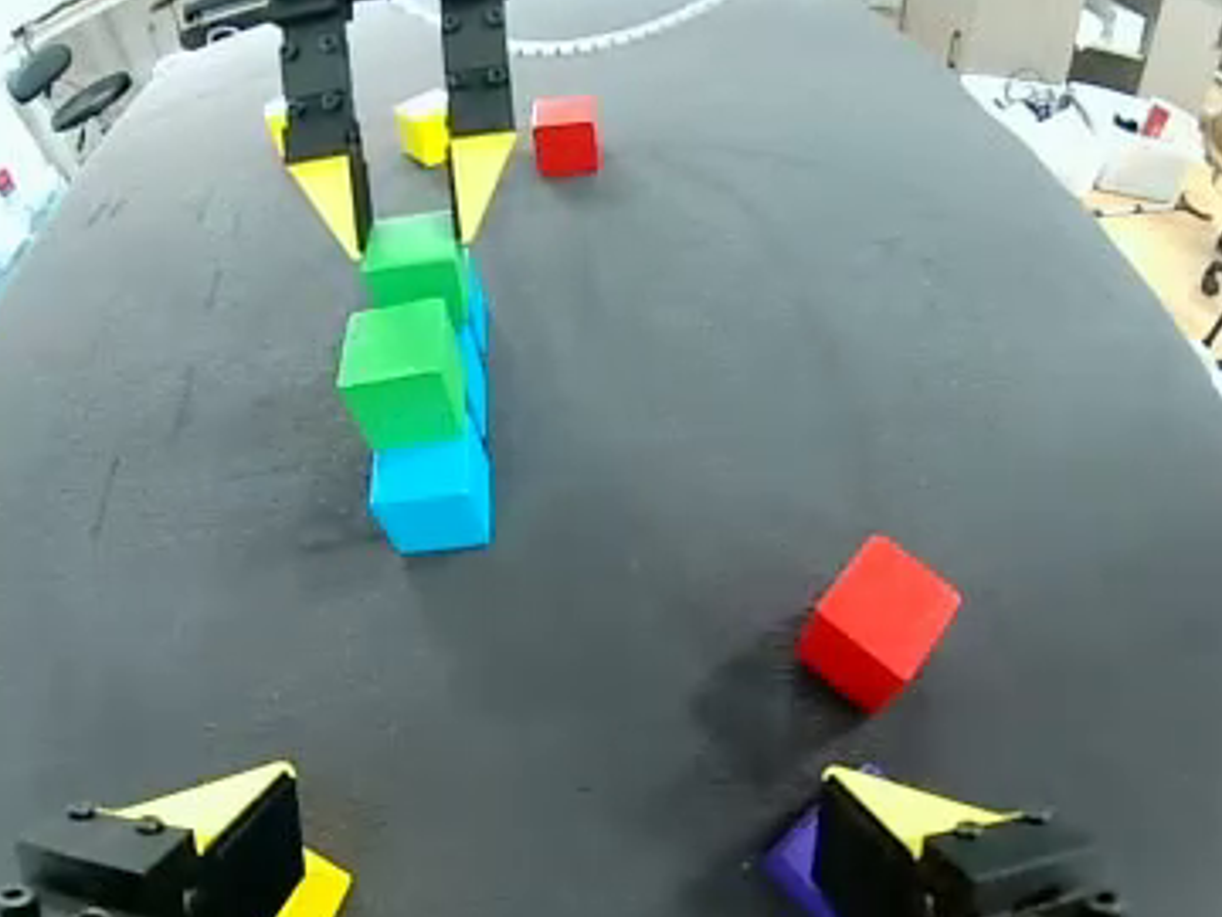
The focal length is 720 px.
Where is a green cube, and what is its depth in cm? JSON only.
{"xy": [398, 382], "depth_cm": 18.6}
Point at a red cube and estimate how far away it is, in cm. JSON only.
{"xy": [880, 619], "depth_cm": 16.3}
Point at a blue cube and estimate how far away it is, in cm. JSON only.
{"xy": [429, 487], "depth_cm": 20.0}
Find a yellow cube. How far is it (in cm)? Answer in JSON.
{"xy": [422, 120], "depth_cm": 32.7}
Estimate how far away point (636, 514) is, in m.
0.223
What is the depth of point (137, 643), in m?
0.219
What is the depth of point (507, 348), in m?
0.267
